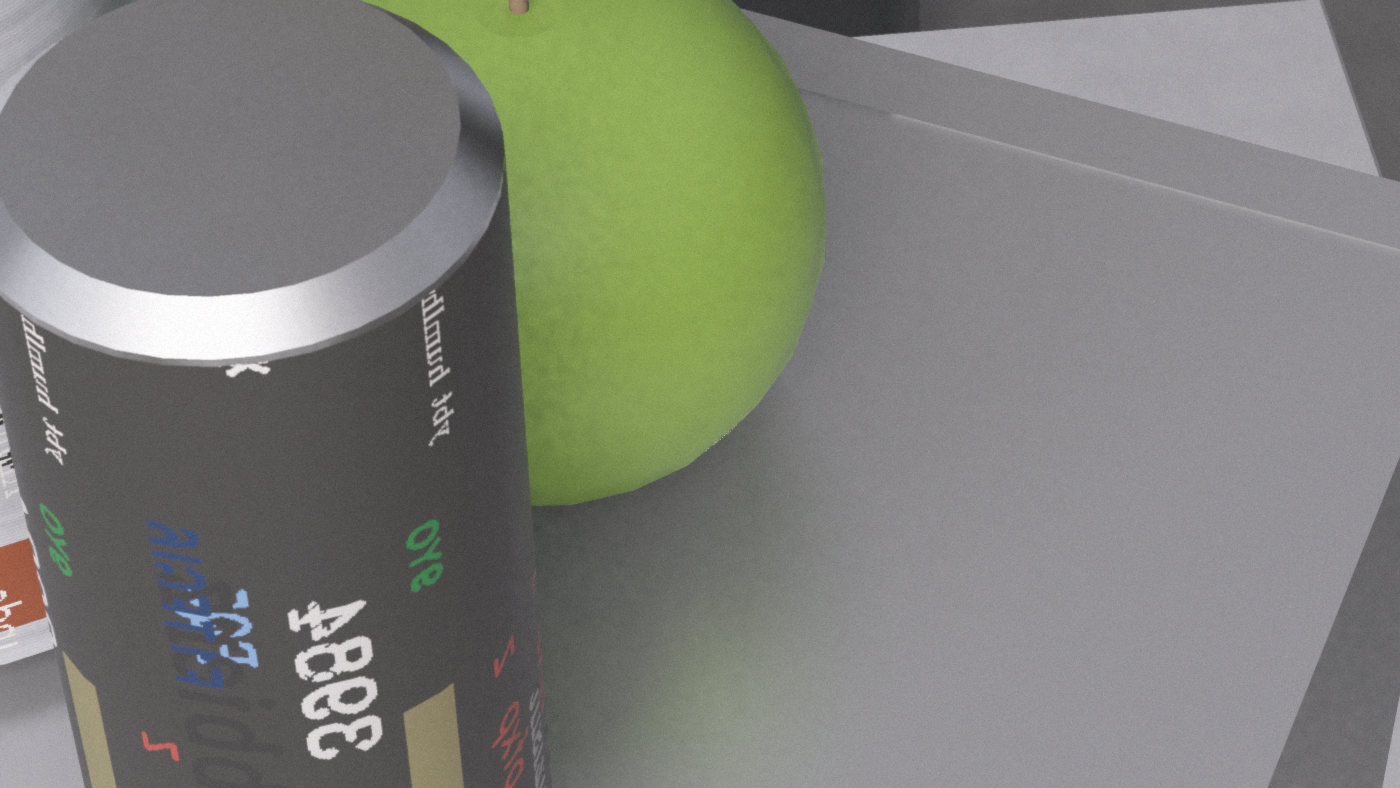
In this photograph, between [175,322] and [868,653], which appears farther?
[868,653]

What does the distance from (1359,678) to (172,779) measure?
21.2cm

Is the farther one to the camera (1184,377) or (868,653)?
(1184,377)

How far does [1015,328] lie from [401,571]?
17.4 cm

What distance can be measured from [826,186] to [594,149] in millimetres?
97

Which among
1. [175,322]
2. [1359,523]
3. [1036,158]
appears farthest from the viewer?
[1036,158]

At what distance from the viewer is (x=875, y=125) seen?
556 mm

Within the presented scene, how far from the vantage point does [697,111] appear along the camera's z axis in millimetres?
462

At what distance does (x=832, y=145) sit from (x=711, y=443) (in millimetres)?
81

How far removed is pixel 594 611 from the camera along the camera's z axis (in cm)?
49.1

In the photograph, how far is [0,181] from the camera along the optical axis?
35.3 cm

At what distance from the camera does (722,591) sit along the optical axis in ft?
1.617

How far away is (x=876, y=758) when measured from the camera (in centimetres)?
47.3

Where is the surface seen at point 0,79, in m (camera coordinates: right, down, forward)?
(-0.078, -0.035, 0.416)

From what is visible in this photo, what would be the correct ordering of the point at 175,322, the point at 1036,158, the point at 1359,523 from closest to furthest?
the point at 175,322 → the point at 1359,523 → the point at 1036,158

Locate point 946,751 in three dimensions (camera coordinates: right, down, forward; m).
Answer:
(0.031, 0.046, 0.474)

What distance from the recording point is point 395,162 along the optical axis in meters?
0.354

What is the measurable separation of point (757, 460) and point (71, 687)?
137 millimetres

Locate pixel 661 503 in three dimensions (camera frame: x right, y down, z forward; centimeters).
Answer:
(-0.5, 1.5, 50.4)

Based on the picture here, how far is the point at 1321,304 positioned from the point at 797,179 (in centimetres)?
9.4

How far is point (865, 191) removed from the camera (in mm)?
546

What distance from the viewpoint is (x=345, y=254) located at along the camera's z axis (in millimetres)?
346

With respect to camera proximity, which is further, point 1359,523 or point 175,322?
point 1359,523
